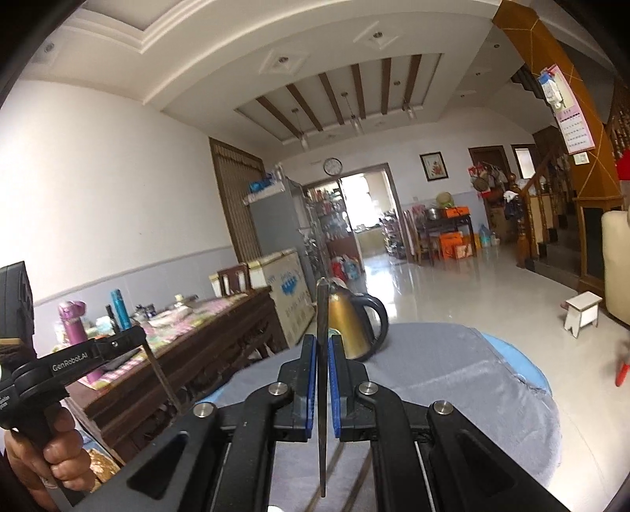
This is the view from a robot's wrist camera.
Input: The spot at (x=238, y=146): how much farther than the spot at (x=276, y=423)? Round it.
Output: 10 feet.
Input: The spot at (x=454, y=260): how much farther than the spot at (x=268, y=109)? Round it.
Output: 4 feet.
Input: The spot at (x=496, y=175): how much farther than the spot at (x=313, y=107)? Round it.
Output: 3 feet.
Input: How far back from the lens is the spot at (x=221, y=109)? Round it.
Output: 7 feet.
Input: How far is the spot at (x=313, y=107) from the spot at (x=276, y=423)? Round it.
Output: 12 feet.
